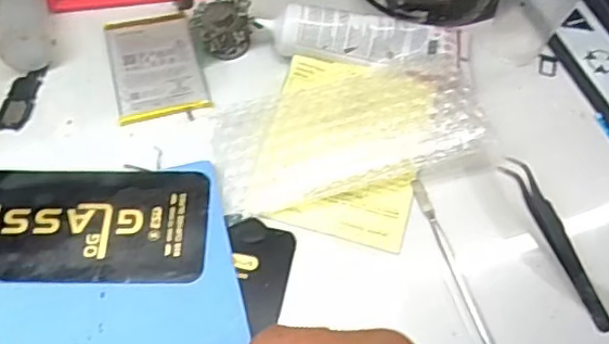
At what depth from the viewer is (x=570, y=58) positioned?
46.3 cm

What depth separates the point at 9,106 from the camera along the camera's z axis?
423 millimetres

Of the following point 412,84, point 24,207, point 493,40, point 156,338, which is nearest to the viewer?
point 156,338

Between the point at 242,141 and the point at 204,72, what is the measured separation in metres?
0.07

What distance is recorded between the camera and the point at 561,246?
376 millimetres

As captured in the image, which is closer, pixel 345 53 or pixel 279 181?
pixel 279 181

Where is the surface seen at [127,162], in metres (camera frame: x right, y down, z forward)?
(-0.117, -0.006, 0.404)

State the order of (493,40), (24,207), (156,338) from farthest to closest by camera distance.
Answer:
1. (493,40)
2. (24,207)
3. (156,338)

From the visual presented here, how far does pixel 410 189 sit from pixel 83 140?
0.727ft

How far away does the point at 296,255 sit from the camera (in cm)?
37.7

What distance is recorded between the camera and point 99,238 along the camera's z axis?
367 millimetres

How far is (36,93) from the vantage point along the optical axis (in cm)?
43.3

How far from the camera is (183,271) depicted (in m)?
0.36

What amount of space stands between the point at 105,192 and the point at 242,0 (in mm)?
169

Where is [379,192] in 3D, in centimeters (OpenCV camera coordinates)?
(4.9, 1.3, 40.1)

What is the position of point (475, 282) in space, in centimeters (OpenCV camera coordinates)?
(10.3, 6.6, 36.7)

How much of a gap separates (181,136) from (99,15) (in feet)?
0.43

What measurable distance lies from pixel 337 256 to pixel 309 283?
25 mm

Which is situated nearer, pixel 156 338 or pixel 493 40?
pixel 156 338

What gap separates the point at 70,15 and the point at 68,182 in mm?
150

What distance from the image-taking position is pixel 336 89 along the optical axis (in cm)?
42.4

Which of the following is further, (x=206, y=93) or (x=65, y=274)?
(x=206, y=93)

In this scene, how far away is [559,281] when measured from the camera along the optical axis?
370 mm
